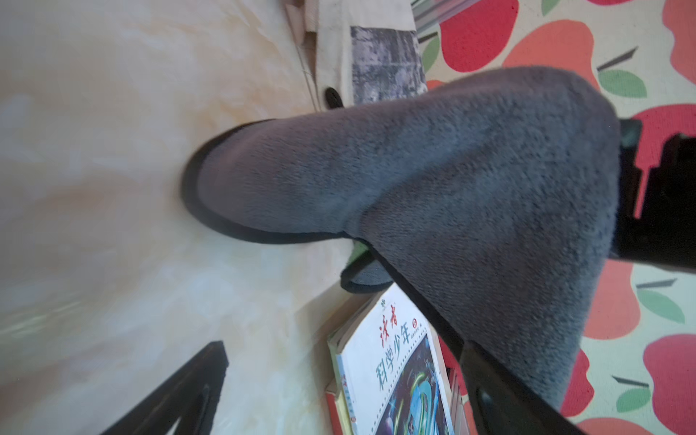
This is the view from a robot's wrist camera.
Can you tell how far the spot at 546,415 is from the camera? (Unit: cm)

6.0 centimetres

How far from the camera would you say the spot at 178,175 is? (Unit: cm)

14.3 centimetres

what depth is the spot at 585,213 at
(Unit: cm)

7.8 centimetres

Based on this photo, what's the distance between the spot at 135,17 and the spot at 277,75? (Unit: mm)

111 millimetres

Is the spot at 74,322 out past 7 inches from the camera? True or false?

false

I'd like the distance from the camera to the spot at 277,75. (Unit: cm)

23.2 centimetres

